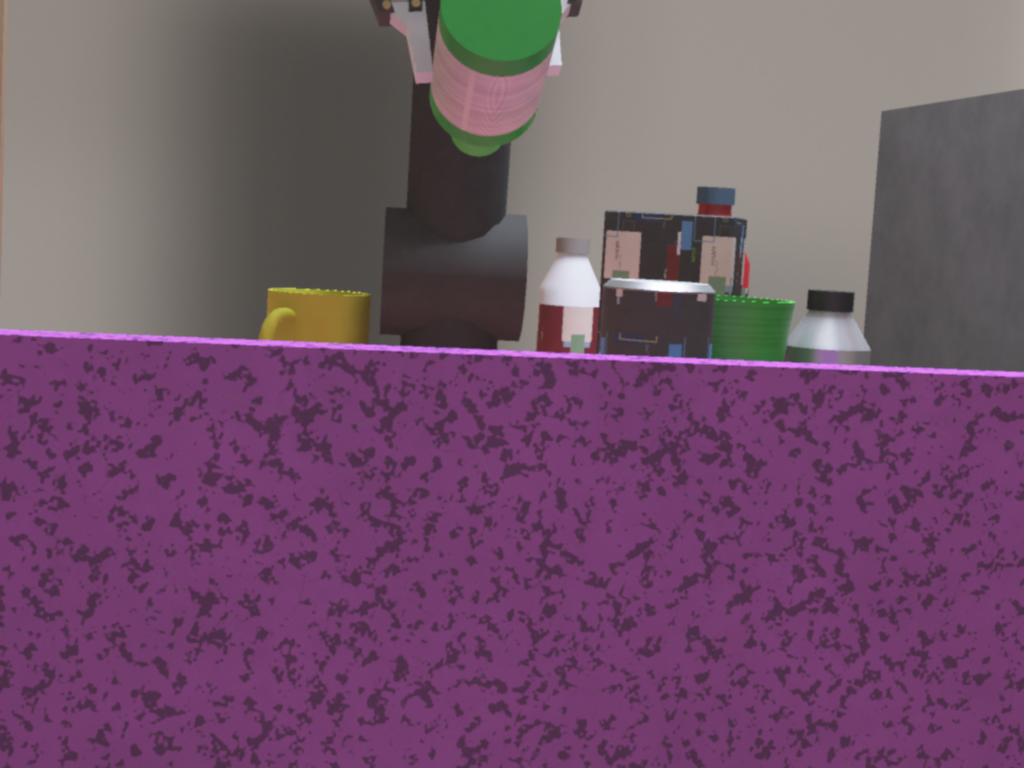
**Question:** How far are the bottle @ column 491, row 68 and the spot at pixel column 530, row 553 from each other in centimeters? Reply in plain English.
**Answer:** A string stretched from the bottle @ column 491, row 68 to the spot at pixel column 530, row 553 would measure 30.1 centimetres.

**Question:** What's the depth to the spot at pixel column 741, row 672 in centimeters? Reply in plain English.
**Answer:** Seen from the camera, the spot at pixel column 741, row 672 lies at a depth of 51.6 centimetres.

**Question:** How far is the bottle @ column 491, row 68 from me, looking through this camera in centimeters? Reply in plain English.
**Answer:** From the lens, the bottle @ column 491, row 68 is about 71.7 centimetres away.

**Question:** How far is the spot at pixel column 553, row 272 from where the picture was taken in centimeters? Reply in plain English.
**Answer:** In this image, the depth of the spot at pixel column 553, row 272 is roughly 132.0 centimetres.

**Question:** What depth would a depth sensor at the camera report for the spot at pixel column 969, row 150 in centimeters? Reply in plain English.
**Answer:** Measured from the camera, the spot at pixel column 969, row 150 is 163.2 centimetres away.

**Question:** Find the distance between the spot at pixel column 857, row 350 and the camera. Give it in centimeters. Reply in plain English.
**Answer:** Seen from the camera, the spot at pixel column 857, row 350 lies at a depth of 96.9 centimetres.

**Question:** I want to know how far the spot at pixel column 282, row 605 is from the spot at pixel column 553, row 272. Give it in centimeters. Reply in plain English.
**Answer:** The segment joining the spot at pixel column 282, row 605 and the spot at pixel column 553, row 272 has a length of 86.0 centimetres.

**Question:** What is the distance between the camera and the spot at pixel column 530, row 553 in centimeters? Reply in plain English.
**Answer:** In camera coordinates, the spot at pixel column 530, row 553 has a depth of 49.7 centimetres.

